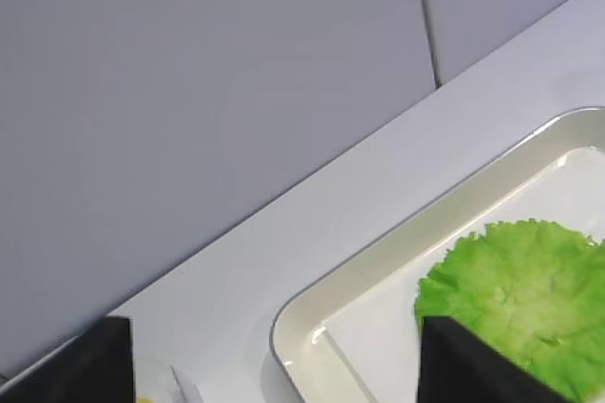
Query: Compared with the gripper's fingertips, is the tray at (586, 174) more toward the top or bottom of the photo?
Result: top
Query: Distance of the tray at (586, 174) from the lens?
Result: 36.2cm
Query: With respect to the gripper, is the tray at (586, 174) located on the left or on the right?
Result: right
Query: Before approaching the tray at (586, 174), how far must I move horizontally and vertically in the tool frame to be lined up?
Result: right 18.9cm, down 3.7cm
